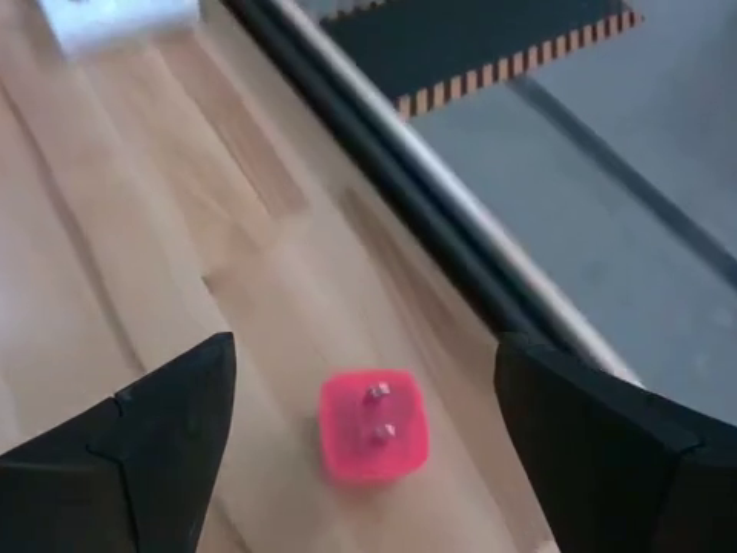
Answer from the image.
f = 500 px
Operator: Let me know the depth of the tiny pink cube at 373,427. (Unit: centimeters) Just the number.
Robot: 16.2
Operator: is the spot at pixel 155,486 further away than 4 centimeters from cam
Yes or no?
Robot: yes
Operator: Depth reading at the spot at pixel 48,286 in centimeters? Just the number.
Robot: 20.8
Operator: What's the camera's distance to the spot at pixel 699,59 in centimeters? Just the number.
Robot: 175.8
